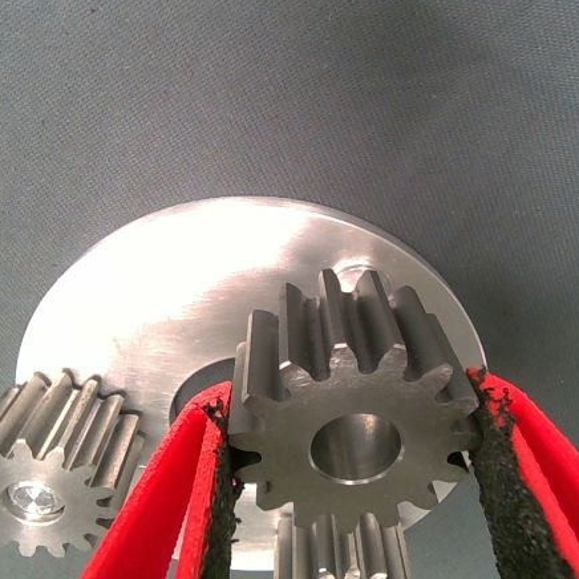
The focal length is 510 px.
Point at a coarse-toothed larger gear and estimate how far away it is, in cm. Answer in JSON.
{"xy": [353, 405], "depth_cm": 7.8}
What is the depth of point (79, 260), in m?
0.127
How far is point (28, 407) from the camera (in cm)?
13.0
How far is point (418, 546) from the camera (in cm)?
18.9
